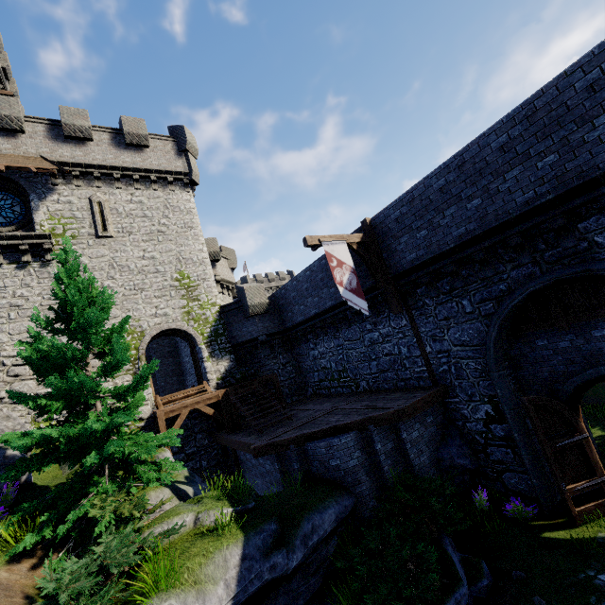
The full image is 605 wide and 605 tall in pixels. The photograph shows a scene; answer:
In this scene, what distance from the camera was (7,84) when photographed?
89.6 feet

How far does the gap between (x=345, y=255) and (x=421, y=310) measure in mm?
3689

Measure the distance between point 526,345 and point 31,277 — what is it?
69.4ft

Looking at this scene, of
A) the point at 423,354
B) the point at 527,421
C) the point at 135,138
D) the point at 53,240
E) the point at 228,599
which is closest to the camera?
the point at 228,599

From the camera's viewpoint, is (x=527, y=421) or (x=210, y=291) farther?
(x=210, y=291)

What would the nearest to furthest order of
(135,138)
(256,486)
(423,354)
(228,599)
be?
(228,599), (423,354), (256,486), (135,138)

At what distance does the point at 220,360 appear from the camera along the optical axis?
18109mm

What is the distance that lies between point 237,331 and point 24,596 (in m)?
14.0

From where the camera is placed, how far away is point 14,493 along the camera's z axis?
8.30 meters

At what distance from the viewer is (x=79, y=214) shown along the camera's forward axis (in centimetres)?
1666

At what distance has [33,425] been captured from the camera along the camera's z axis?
41.5ft

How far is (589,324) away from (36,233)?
22394mm

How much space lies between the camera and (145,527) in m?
7.00

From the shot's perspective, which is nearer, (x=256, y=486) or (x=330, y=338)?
(x=256, y=486)

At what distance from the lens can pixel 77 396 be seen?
25.0 feet

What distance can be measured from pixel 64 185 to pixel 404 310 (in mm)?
19028

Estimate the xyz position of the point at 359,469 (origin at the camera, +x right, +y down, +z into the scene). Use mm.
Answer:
(1818, 5304, 9617)

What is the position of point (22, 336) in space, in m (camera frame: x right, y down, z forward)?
(-12.92, 1.55, 13.95)

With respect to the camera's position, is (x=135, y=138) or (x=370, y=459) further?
(x=135, y=138)

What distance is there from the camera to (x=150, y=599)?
5.20 metres

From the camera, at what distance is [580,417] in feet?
29.8

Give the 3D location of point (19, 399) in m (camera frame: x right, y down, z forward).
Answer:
(-6.96, 2.38, 7.44)

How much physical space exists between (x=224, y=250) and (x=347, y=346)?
16.5m
